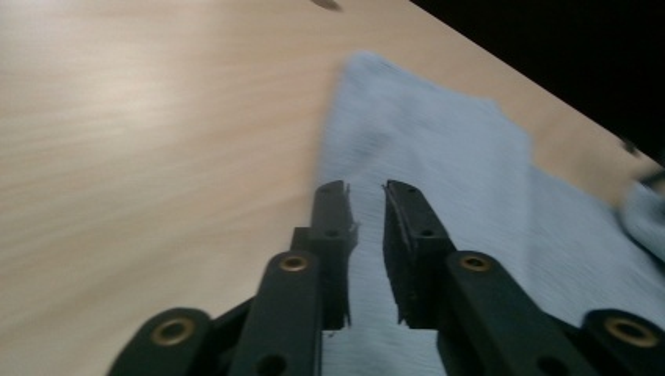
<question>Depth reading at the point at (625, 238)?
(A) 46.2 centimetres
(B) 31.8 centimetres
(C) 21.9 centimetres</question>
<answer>B</answer>
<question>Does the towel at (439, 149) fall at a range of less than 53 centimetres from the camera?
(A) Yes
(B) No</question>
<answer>A</answer>
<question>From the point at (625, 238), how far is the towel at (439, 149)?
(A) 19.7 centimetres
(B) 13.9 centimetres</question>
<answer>A</answer>
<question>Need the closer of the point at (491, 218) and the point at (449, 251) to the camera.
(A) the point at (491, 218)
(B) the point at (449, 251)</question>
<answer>B</answer>
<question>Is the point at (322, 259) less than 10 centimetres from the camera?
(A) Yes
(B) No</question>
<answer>A</answer>
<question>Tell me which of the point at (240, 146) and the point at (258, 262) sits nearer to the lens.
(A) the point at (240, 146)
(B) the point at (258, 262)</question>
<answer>B</answer>
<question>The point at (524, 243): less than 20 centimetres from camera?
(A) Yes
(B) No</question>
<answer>B</answer>
